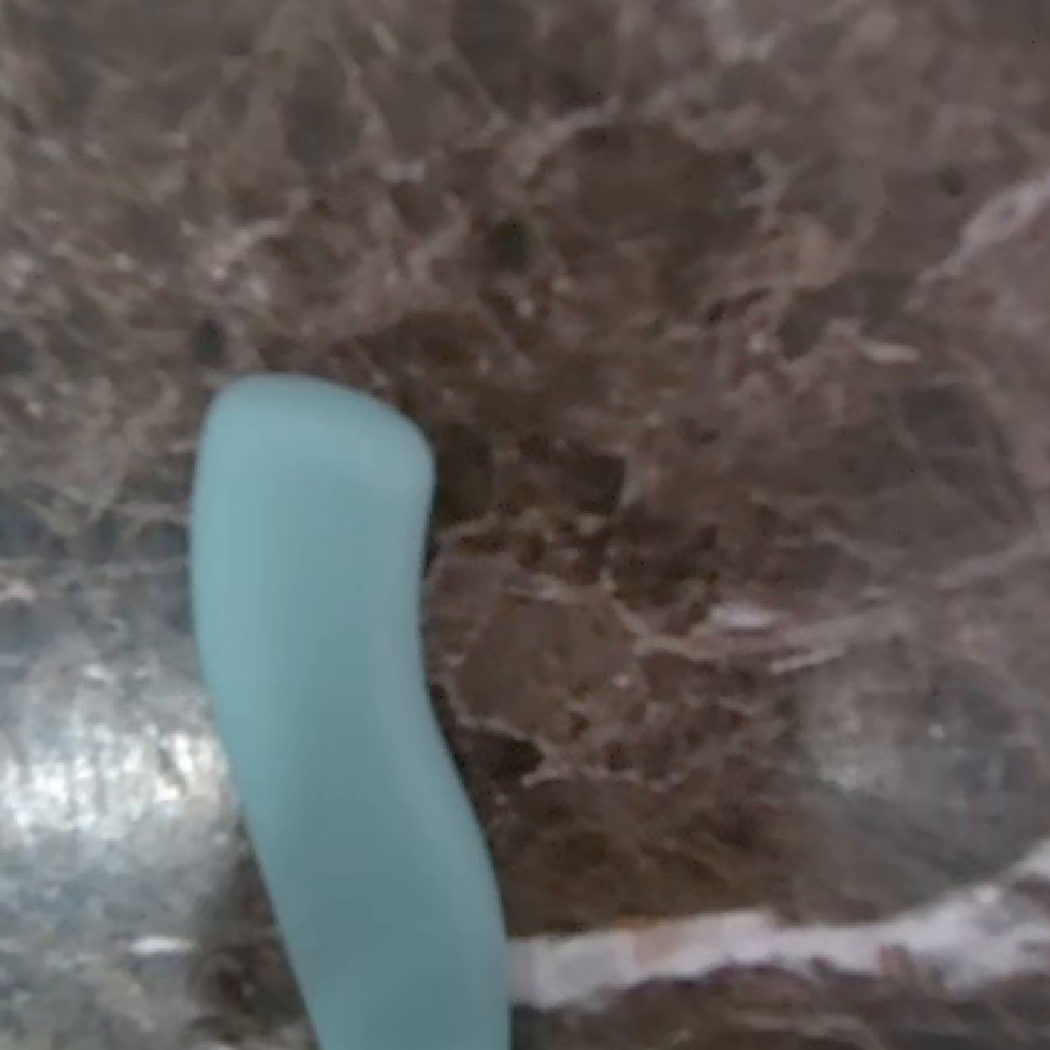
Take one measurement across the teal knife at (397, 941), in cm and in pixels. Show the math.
Real size ≈ 1.9 cm
Opposite edges: (293, 963), (501, 920)
Apparent size = √((501 − 293)² + (963 − 920)²) = 212 px
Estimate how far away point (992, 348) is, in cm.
7.7
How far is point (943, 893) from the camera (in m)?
0.092
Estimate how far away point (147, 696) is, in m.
0.091
